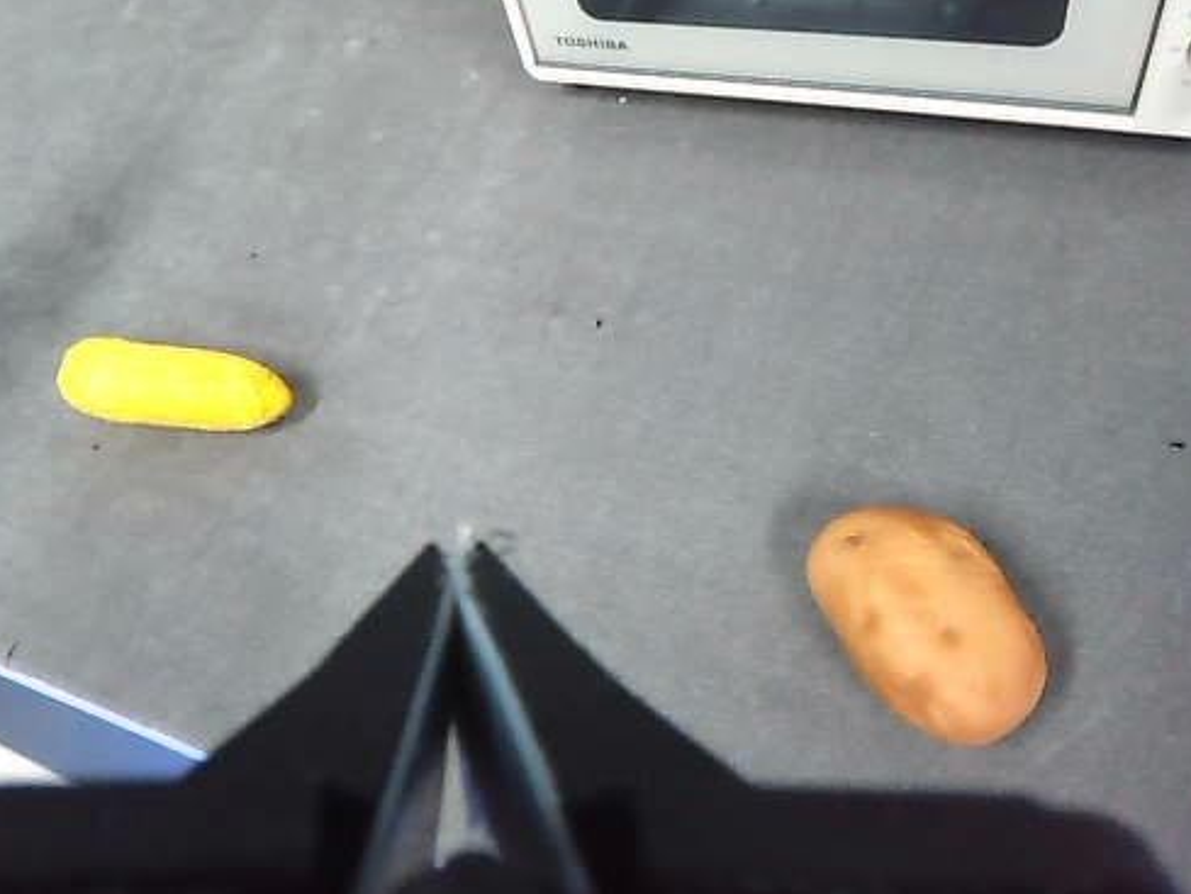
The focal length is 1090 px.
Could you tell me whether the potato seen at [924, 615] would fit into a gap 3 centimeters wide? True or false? false
